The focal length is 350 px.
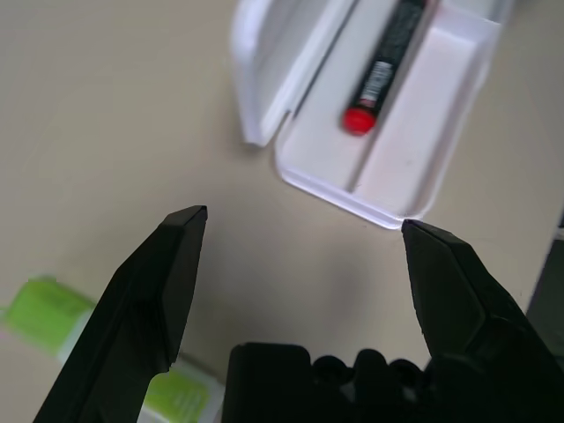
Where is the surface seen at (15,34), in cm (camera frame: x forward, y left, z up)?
(20.6, 15.8, 10.6)

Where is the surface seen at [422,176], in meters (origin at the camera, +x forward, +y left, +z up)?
(0.183, -0.075, 0.019)

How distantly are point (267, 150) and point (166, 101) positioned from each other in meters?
0.065

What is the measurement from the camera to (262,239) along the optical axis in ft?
0.574

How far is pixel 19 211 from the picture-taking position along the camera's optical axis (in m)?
0.178

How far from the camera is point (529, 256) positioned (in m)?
0.174

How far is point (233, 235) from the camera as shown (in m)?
0.175

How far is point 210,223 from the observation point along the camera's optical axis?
0.580ft

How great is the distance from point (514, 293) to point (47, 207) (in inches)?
9.40

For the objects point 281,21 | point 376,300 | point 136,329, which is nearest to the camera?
point 136,329

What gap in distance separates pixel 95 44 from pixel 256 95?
14.2cm

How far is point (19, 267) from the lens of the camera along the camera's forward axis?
0.170 metres

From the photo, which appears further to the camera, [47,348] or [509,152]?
[509,152]

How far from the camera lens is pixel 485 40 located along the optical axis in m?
0.203

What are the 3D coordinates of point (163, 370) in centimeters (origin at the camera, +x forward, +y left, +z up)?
(8.9, 3.0, -4.1)

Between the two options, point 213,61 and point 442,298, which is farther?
point 213,61

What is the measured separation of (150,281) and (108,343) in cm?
1.7

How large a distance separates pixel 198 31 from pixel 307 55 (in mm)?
72

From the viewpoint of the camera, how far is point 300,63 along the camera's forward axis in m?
0.179

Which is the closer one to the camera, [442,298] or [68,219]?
[442,298]

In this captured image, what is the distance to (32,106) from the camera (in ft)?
0.635

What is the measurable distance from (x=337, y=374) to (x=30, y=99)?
0.222 m

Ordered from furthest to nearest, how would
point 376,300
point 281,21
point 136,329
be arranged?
point 376,300 → point 281,21 → point 136,329
